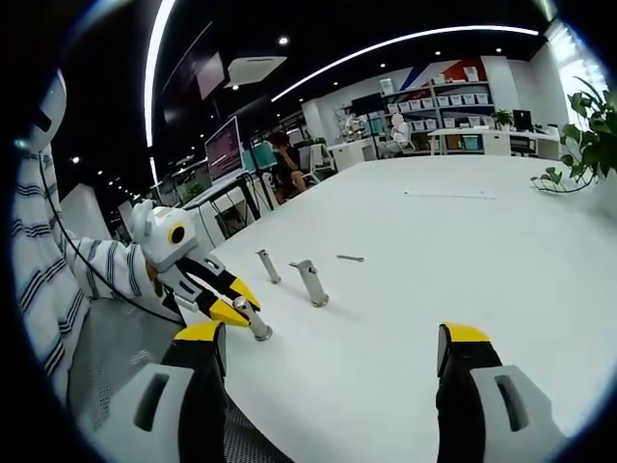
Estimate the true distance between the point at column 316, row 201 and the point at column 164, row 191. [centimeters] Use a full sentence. Measured point to point, the point at column 316, row 201 and the point at column 164, row 191 are 506.0 cm apart.
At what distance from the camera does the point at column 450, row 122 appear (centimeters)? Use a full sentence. The camera is separated from the point at column 450, row 122 by 355.1 cm.
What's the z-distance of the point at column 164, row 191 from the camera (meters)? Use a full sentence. Relative to the camera, the point at column 164, row 191 sits at a depth of 3.840 m.
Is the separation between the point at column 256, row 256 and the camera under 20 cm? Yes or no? No
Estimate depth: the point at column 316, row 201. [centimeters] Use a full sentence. In camera coordinates, the point at column 316, row 201 has a depth of 70.9 cm.
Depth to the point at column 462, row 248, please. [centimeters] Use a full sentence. The depth of the point at column 462, row 248 is 26.5 cm.
